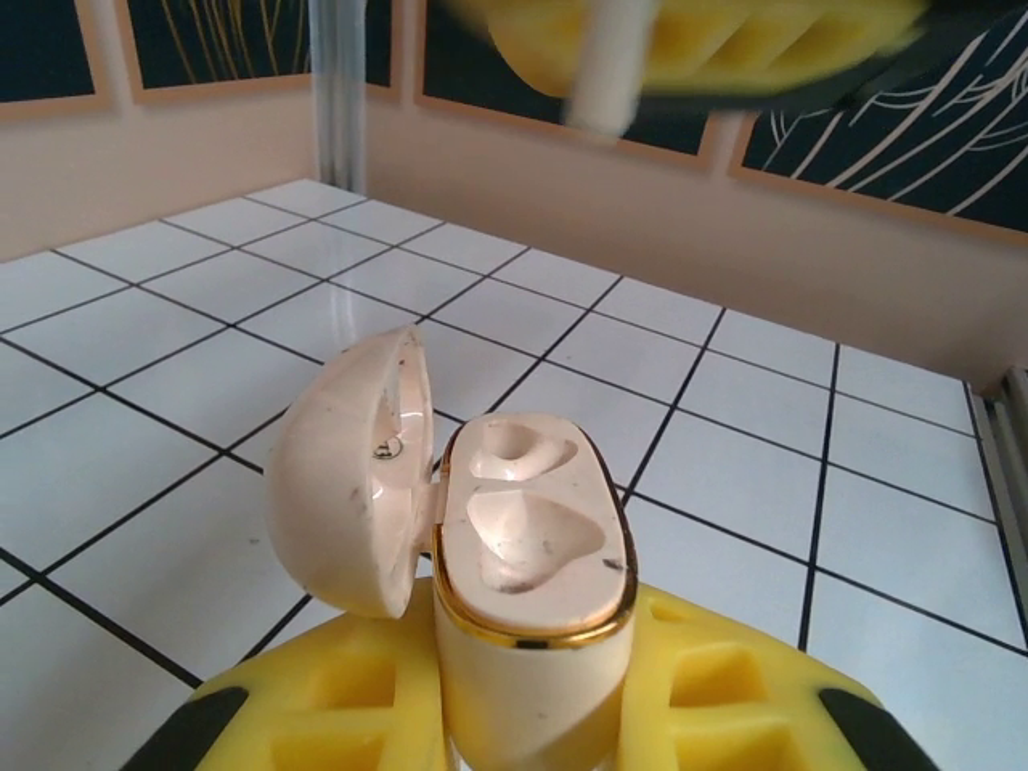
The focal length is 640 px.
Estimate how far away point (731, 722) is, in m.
0.058
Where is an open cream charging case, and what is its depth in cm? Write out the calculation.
Position in the image: (530, 538)
Endpoints: (318, 378), (619, 696)
Size in pixels = sqrt((619 - 318)^2 + (696 - 378)^2) = 438 px
Physical size ≈ 4.7 cm
Distance = focal length * physical size / size in pixels = 640 * 4.7 / 438 = 6.9 cm
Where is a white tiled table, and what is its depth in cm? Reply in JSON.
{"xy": [771, 466], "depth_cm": 39.2}
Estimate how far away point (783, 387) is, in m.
0.474
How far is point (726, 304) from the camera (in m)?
0.646
